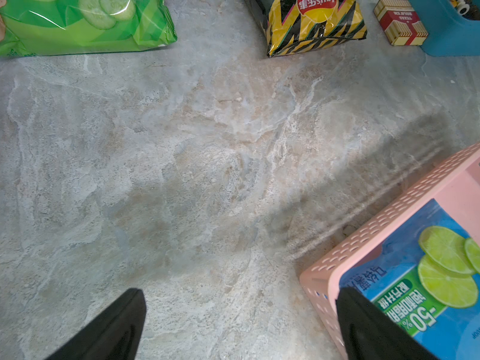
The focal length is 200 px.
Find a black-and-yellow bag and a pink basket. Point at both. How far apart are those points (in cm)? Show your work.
Black-and-yellow bag: at (303, 25), depth ≈ 29.2 cm
Pink basket: at (479, 185), depth ≈ 29.6 cm
Gap in the image plane ≈ 33.8 cm
Depth gap = 29.6 - 29.2 = 0.4 cm
Straight-line distance = √(gap in the image plane² + depth gap²) = √(33.8² + 0.4²) = 33.8 cm
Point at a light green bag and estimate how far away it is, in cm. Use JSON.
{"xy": [57, 26], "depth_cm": 22.3}
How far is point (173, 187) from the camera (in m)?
0.23
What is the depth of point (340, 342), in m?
0.19
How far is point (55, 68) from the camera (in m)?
0.26
